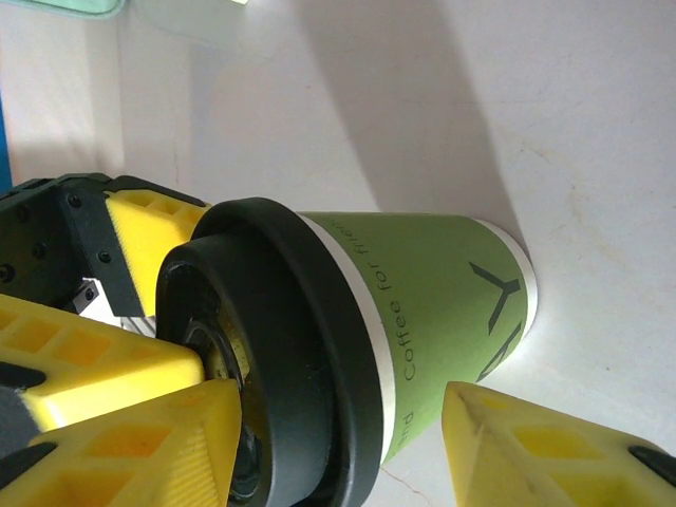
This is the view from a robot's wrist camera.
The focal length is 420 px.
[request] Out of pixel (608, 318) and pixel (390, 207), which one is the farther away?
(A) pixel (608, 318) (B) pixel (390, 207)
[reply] (B) pixel (390, 207)
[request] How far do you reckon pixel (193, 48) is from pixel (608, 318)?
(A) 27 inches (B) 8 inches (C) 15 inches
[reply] (C) 15 inches
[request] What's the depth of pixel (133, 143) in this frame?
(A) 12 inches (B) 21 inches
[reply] (B) 21 inches
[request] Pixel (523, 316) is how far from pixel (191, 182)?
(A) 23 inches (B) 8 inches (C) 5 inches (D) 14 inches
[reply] (D) 14 inches
